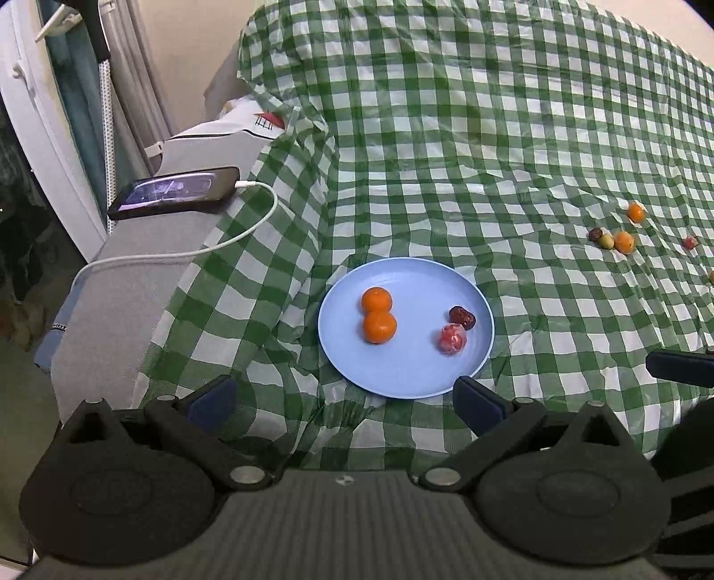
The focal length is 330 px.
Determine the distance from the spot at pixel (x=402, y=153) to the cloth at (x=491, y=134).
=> 19.6 centimeters
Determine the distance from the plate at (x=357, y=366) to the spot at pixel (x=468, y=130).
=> 53.7 centimeters
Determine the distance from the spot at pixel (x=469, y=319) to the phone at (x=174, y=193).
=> 36.7 centimeters
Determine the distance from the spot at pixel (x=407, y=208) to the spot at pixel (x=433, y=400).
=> 34.6 centimeters
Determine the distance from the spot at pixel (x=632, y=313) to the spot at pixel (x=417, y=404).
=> 35.6 centimeters
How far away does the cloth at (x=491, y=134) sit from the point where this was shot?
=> 58.3 centimeters
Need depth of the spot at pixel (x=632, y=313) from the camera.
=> 35.0 centimeters
